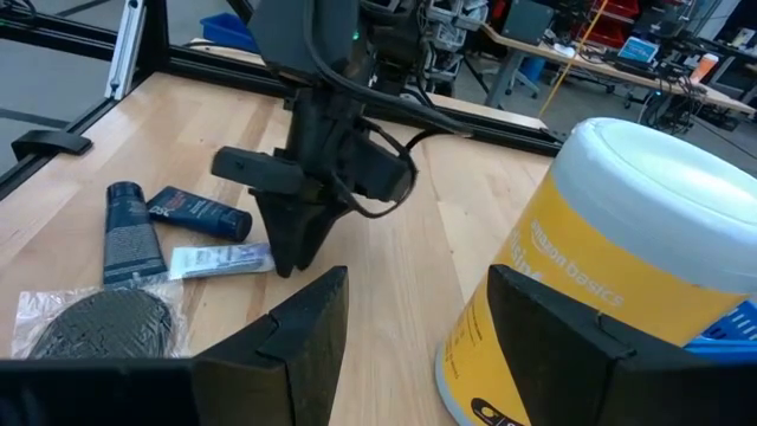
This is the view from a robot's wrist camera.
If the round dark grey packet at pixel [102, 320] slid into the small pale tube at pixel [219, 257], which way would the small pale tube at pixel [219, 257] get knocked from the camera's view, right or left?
right
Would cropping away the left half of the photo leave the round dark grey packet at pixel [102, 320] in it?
no
